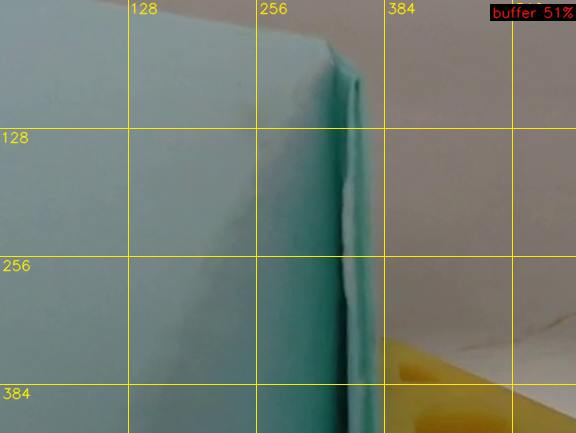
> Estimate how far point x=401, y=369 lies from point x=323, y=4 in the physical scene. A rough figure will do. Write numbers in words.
five inches
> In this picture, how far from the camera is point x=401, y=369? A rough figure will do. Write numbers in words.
three inches
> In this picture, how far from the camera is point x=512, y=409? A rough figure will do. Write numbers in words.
three inches
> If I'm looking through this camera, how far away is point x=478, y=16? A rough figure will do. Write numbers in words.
seven inches
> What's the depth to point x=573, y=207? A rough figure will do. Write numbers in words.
seven inches
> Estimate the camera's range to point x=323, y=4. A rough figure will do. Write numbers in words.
seven inches
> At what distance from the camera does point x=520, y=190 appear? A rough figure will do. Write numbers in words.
seven inches
